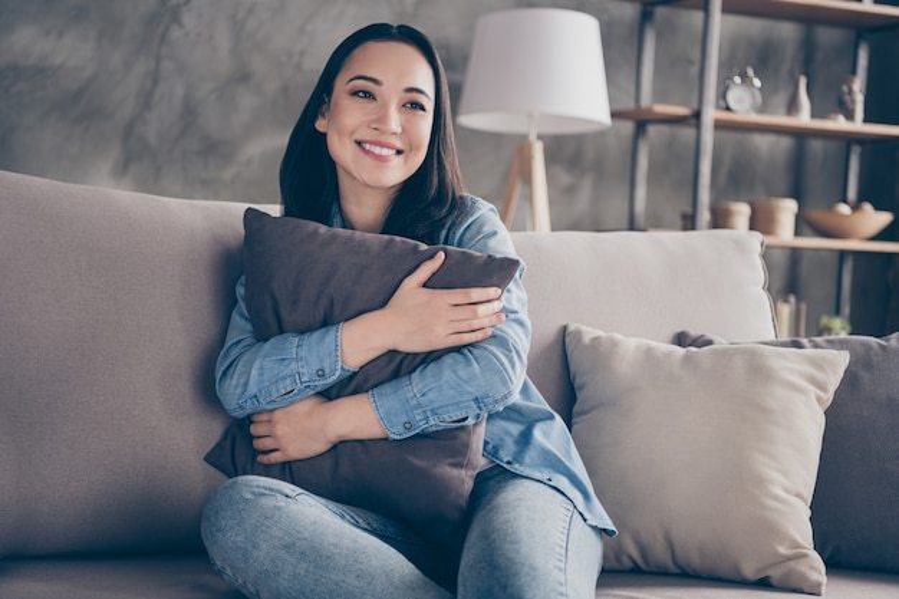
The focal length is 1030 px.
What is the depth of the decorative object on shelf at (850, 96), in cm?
368.2
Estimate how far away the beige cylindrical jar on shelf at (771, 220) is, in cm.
352.3
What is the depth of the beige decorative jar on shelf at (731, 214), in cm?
346.7
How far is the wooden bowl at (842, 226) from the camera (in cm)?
362.3
